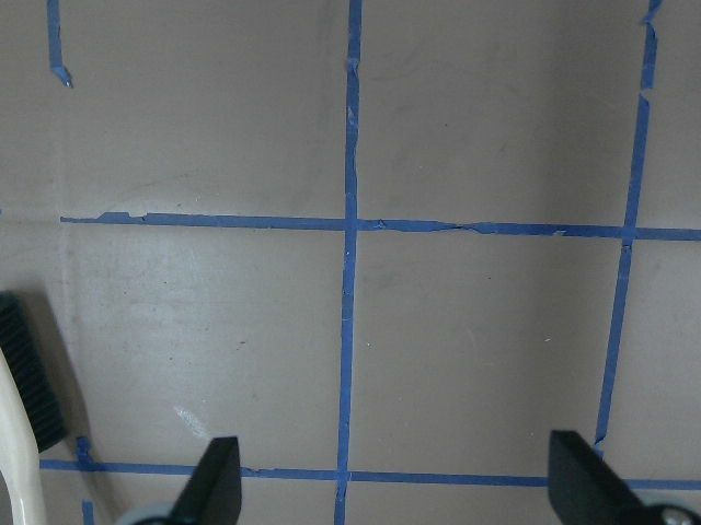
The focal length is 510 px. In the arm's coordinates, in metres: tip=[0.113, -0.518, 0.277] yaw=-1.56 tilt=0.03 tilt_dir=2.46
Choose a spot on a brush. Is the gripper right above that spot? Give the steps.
Brush: pixel (33, 427)
Spot straight below the gripper: (374, 283)
Offset right in the image ≈ -0.304 m
Offset up in the image ≈ -0.120 m
Image right, in the arm's axes = (cos(yaw), sin(yaw)) = (cos(-1.56), sin(-1.56)) = (0.011, -1.000)
Image up, in the arm's axes = (-sin(yaw), cos(yaw)) = (1.000, 0.011)
Move = offset right × image right + offset up × image up = -0.304 × (0.011, -1.000) + (-0.120) × (1.000, 0.011) = (-0.123, 0.303) m
Target = tip + move = (0.113, -0.518) + (-0.123, 0.303) = (-0.010, -0.215) m
Distance to move = √((-0.123)² + 0.303²) = 0.327 m
Lined up (within 0.02 m)? 0.327 ≥ 0.02, so no
